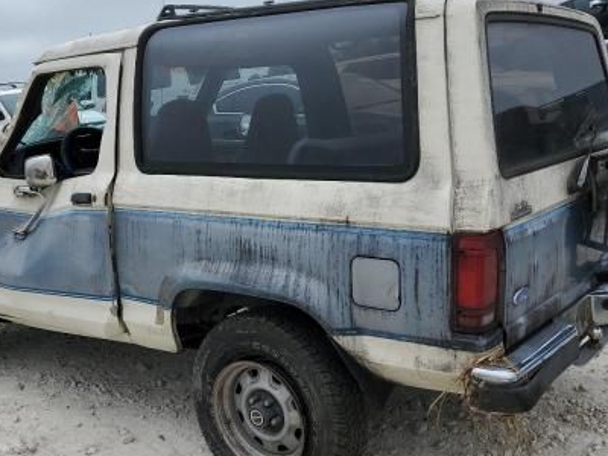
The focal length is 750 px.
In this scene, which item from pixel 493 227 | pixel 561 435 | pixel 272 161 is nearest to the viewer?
pixel 493 227

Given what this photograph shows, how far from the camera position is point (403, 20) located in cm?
266

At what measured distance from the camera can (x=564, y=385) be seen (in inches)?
159

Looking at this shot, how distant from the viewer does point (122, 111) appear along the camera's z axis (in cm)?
333

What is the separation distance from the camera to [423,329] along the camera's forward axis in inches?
103

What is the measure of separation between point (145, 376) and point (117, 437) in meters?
0.69

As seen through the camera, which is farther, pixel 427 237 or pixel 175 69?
pixel 175 69

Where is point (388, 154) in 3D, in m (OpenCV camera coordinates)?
(0.29, -0.26, 2.67)

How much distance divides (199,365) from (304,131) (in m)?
1.12

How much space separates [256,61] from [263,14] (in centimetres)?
19

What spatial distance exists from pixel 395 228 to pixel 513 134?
55 cm

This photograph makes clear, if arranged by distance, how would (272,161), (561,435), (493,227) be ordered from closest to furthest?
(493,227) < (272,161) < (561,435)

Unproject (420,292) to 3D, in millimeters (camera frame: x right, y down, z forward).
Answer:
(391, 219, 2587)

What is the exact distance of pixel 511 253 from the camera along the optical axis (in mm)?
2599

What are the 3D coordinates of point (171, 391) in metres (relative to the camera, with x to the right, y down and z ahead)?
(-0.74, 0.91, 4.14)

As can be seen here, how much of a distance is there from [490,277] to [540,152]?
0.65m

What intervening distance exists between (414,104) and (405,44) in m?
0.21

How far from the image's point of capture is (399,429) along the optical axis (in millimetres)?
3639

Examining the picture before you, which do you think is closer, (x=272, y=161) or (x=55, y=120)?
(x=272, y=161)

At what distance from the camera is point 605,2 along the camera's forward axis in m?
21.4

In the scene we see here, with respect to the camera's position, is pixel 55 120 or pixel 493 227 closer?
pixel 493 227

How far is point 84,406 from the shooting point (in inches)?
157

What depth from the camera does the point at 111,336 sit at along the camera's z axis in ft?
11.6
